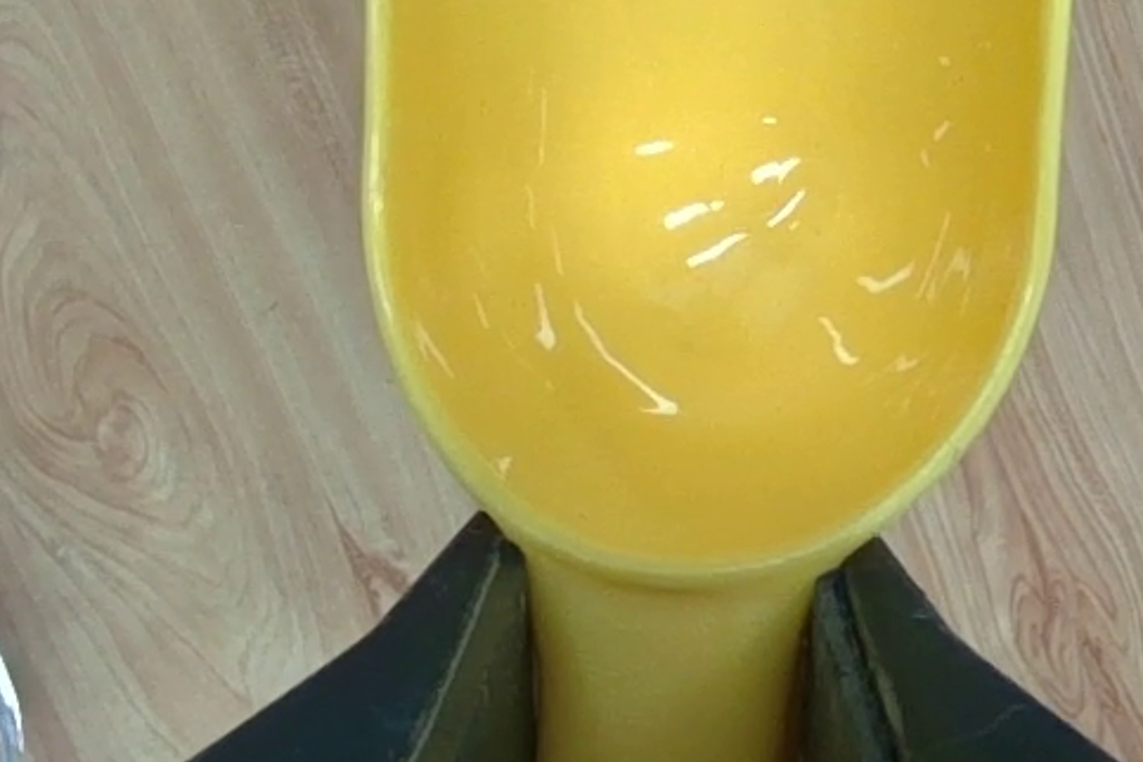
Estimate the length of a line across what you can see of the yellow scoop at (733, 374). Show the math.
Physical size ≈ 5.0 cm
Edges: (397, 369), (1008, 379)
Apparent size = √((1008 − 397)² + (379 − 369)²) = 611 px
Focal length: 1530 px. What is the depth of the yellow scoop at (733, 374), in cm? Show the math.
Depth = focal length × physical size / apparent size = 1530 × 5.0 / 611 = 12.5 cm
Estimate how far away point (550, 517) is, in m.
0.12
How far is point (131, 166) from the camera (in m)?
0.32
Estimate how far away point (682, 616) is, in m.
0.12
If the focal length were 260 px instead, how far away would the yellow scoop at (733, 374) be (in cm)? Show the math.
Depth = focal length × physical size / apparent size = 260 × 5.0 / 611 = 2.1 cm
